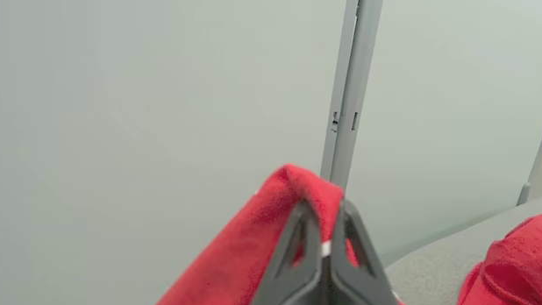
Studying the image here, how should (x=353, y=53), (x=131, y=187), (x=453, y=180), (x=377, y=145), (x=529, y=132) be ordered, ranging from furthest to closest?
(x=529, y=132) → (x=453, y=180) → (x=377, y=145) → (x=353, y=53) → (x=131, y=187)

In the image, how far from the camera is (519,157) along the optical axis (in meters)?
1.310

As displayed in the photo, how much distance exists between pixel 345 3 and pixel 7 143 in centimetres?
51.0

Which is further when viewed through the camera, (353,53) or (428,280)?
(353,53)

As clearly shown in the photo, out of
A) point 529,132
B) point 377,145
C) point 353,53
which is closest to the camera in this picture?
point 353,53

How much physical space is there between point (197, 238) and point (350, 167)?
33.1cm

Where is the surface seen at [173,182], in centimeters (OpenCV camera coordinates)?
(-13.4, 4.3, 60.5)

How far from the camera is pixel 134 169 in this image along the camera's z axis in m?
0.565

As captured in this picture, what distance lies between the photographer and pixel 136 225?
1.931 feet

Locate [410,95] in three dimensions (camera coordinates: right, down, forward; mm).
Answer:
(288, -117, 867)

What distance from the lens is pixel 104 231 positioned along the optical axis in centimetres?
56.4

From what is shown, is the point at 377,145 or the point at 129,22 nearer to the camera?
the point at 129,22

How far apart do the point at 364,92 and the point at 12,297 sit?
0.618 meters

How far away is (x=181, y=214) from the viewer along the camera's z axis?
0.627m

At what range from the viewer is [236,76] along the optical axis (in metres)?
0.615

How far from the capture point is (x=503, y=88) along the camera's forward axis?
1092 millimetres

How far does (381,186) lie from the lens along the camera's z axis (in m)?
0.908

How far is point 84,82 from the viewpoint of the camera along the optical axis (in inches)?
19.68

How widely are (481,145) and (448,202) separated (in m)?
0.181

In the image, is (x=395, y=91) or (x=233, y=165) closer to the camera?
(x=233, y=165)

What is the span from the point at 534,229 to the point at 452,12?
544 millimetres

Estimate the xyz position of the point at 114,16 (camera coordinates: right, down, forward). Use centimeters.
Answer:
(-17.0, -14.9, 49.7)

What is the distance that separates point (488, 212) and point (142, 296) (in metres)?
1.112
